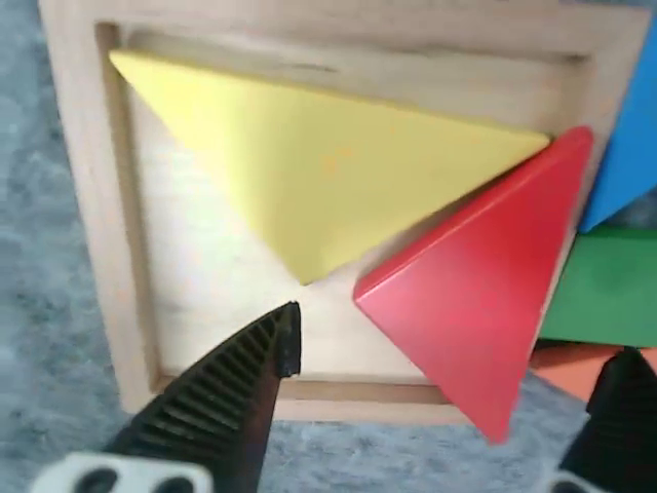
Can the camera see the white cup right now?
no
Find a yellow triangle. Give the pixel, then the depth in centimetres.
(317, 175), 11.5 cm
